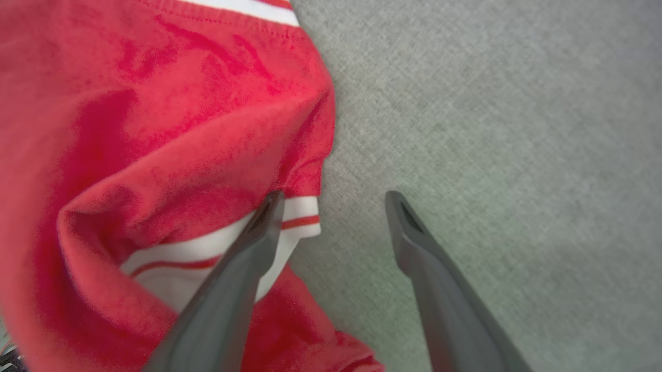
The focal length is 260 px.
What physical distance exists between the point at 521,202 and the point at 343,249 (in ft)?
0.257

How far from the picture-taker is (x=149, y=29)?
10.0 cm

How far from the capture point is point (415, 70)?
0.102 m

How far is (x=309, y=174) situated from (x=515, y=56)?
97 mm

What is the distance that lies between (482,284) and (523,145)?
6.2cm

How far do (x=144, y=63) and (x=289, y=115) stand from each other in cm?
6.8

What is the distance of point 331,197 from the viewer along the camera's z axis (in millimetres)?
110

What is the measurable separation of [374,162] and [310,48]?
5.2 centimetres

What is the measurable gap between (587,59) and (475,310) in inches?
4.57

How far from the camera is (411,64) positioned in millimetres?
102

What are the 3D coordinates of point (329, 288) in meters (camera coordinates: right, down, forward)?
(0.000, 0.048, 0.115)

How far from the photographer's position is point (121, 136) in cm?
10.4

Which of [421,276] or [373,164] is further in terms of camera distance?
[373,164]

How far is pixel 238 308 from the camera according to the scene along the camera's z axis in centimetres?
6.6

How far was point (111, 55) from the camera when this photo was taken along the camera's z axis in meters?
0.102

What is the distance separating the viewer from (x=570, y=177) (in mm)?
103

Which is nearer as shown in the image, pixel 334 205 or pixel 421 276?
pixel 421 276

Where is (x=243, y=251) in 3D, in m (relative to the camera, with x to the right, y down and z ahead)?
(-0.026, 0.021, 0.076)

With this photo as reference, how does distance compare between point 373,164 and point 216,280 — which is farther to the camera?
point 373,164

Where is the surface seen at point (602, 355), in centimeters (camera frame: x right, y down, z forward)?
(13.1, 8.2, 11.0)

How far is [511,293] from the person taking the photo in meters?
0.109
